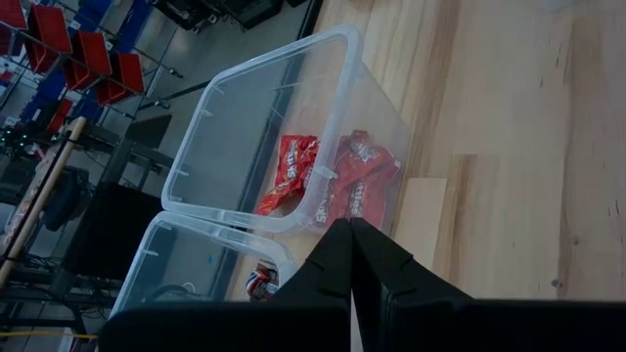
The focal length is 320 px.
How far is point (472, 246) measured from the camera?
0.276 meters

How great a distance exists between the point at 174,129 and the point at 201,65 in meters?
0.791

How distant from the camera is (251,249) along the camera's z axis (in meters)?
0.237

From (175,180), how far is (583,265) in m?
0.399

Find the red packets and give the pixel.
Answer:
(337, 181)

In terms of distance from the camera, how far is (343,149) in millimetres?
262

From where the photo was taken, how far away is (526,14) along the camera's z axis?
0.328 meters

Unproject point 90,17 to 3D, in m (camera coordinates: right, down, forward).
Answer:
(-2.494, -1.796, 3.475)

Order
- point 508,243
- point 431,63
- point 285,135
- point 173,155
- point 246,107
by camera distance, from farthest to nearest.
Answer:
1. point 173,155
2. point 285,135
3. point 246,107
4. point 431,63
5. point 508,243

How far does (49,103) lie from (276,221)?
2.977 meters

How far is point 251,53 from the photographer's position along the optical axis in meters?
2.711

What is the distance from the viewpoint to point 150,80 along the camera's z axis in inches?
146.14

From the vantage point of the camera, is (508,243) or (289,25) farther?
(289,25)

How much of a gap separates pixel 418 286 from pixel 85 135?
2.665 m

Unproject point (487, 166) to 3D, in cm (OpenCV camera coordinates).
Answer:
(16.1, -1.1, 29.5)

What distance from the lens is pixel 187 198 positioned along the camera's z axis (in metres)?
0.402

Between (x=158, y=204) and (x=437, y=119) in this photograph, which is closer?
(x=437, y=119)

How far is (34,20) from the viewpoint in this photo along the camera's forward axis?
9.315ft
